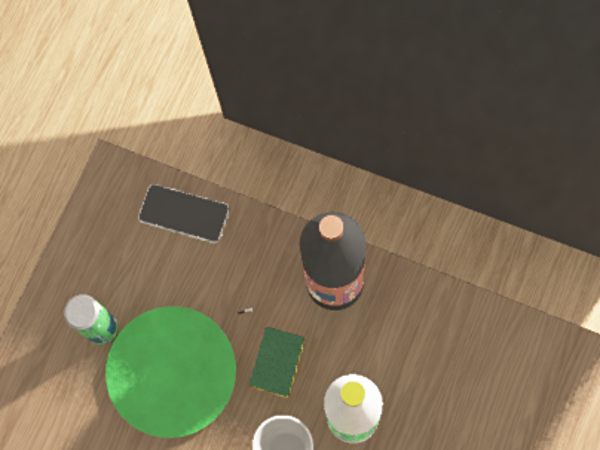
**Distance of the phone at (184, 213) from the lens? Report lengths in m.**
1.61 meters

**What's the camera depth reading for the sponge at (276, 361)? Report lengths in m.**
1.51 meters

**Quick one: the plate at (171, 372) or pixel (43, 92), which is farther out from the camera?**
Pixel (43, 92)

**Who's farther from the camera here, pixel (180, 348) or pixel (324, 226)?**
Pixel (180, 348)

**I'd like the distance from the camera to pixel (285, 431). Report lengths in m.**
1.49 meters

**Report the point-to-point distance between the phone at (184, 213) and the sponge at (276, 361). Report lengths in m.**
0.29 meters

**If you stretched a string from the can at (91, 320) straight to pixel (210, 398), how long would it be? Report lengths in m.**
0.23 meters

